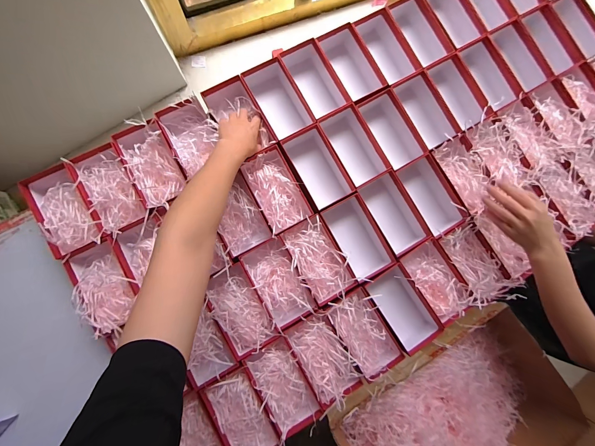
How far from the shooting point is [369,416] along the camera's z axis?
1.923 feet

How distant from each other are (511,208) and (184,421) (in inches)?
26.58

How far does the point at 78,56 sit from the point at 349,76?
1.314 meters

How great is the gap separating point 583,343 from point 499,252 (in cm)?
18.3

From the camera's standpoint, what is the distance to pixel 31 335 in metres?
0.686

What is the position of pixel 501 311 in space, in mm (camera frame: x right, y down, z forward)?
(452, 197, 574)

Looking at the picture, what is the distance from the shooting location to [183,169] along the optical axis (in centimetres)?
49.0

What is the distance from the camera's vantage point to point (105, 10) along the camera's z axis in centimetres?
108.4

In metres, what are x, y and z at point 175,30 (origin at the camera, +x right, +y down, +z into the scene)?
(-0.563, -0.888, 1.193)

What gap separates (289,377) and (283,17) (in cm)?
161.6

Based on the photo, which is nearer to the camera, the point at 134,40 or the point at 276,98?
the point at 276,98

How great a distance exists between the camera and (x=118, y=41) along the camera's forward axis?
119.0cm

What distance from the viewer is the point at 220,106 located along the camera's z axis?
0.522m

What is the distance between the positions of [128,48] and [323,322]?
150.8 centimetres

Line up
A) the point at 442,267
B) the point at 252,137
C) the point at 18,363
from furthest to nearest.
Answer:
the point at 18,363
the point at 442,267
the point at 252,137

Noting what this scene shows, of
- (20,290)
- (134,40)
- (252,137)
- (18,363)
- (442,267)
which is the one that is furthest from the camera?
(134,40)

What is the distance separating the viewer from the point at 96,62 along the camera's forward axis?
1.217m

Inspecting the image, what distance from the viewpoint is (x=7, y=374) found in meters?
0.678

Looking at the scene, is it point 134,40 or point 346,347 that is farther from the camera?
point 134,40

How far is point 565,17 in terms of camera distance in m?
0.612

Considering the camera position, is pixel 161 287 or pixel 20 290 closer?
pixel 161 287

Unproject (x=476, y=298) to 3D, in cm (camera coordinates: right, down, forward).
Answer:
(34.7, 14.6, 50.0)

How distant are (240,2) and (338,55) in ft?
3.496
